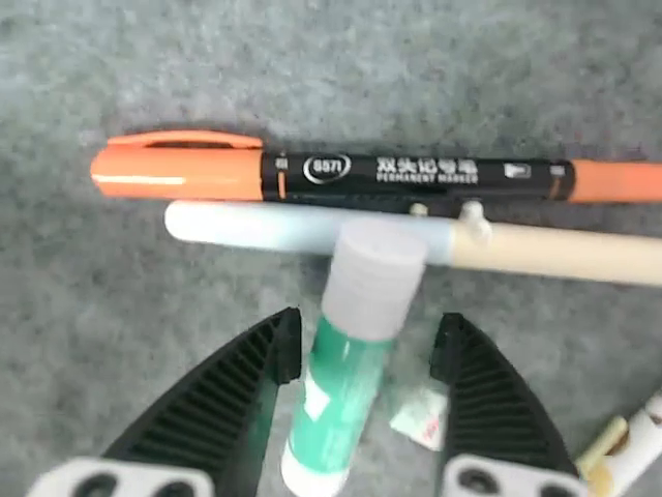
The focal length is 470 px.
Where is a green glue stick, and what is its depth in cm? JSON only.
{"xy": [378, 264], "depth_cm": 9.6}
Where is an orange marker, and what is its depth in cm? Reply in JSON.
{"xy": [159, 165], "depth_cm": 10.9}
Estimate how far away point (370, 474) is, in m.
0.146
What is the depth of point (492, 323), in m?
0.131
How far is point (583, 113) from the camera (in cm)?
11.3
